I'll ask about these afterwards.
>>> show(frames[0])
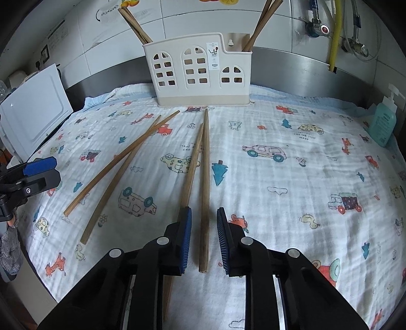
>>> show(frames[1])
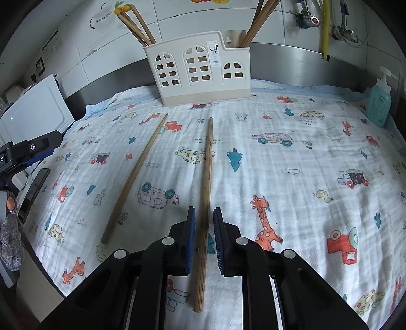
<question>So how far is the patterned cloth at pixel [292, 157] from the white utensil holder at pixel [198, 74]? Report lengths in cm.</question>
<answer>21.6 centimeters</answer>
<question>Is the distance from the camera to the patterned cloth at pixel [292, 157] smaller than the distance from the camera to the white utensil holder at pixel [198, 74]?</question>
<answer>Yep</answer>
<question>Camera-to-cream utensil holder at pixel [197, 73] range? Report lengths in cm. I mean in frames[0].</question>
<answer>23.4 centimeters</answer>
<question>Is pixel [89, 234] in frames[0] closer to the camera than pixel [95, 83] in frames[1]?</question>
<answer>Yep</answer>
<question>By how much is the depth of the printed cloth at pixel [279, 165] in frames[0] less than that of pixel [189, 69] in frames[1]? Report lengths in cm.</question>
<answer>7.2 centimeters</answer>
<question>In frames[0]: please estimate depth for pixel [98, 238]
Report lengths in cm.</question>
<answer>12.3 centimeters</answer>
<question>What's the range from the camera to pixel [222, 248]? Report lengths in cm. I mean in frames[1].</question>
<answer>7.6 centimeters</answer>
